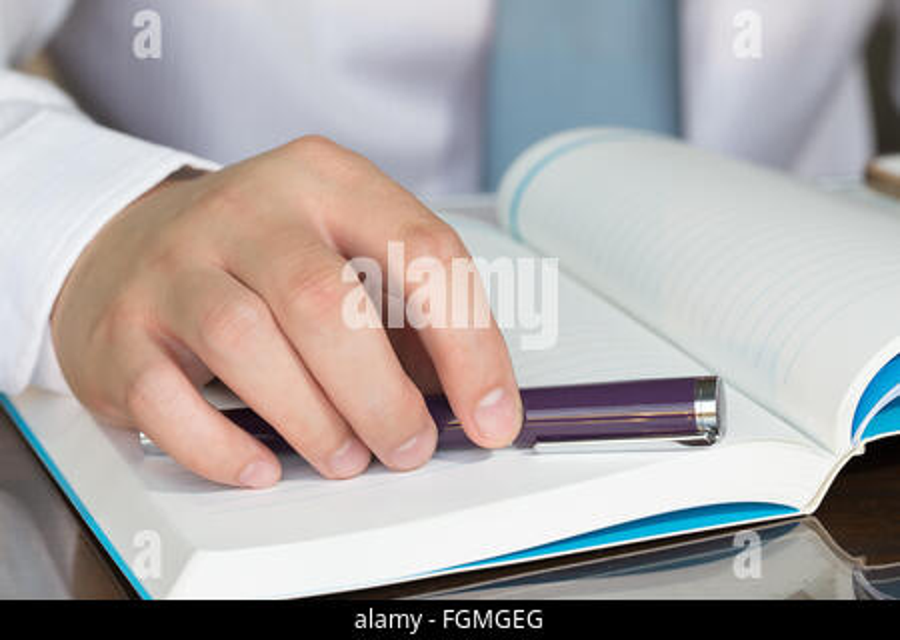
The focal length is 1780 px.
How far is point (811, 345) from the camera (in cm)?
43.5
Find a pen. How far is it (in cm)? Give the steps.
Location: (577, 417)
Endpoints: (141, 437), (721, 413)
Size in the image = √((721 − 141)² + (437 − 413)²) = 580 px
Physical size ≈ 13.5 cm
Depth = focal length × physical size / size in the image = 1780 × 13.5 / 580 = 41.4 cm
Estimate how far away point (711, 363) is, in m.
0.467
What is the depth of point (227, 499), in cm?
40.1
